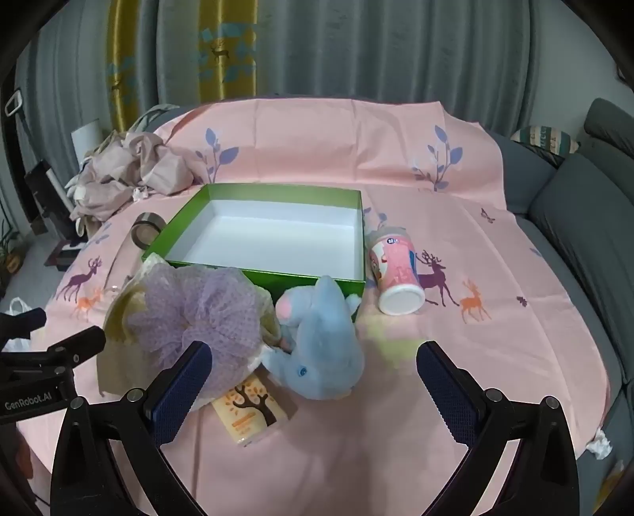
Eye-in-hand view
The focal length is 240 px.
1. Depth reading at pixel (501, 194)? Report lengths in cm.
Maybe 56 cm.
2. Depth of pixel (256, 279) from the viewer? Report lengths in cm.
Pixel (256, 279) sits about 24 cm away.
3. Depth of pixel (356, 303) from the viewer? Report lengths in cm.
About 24 cm.
